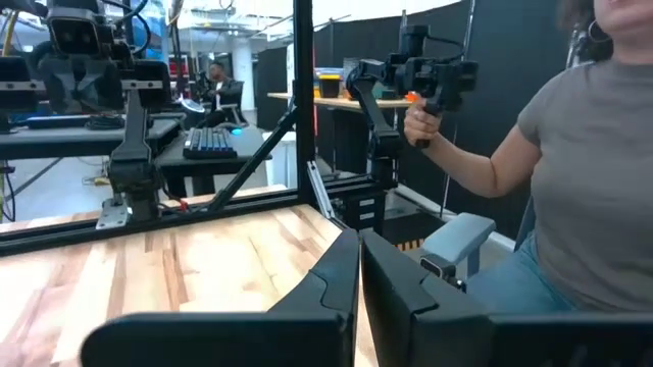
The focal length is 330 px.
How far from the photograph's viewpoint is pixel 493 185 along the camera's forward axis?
2.439ft

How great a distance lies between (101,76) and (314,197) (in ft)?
1.771

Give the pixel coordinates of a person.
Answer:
(571,184)

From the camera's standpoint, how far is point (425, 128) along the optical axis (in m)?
0.647

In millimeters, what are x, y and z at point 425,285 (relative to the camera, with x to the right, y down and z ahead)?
(20, 20, 68)

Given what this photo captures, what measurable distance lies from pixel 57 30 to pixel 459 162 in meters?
0.695

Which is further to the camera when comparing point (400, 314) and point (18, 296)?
point (18, 296)

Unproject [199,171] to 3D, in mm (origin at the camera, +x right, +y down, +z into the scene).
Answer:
(-434, -49, 1102)

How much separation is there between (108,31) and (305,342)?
1.674 feet

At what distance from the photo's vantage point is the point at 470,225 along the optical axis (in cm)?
90.3

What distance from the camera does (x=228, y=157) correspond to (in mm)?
1130

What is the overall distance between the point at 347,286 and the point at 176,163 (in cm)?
113.1

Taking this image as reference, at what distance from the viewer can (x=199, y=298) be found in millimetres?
469

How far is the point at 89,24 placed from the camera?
14.98 inches

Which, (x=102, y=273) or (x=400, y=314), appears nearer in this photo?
(x=400, y=314)

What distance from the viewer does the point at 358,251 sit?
8.8 centimetres

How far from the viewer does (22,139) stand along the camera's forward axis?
3.238ft

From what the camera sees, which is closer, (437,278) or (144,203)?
(437,278)
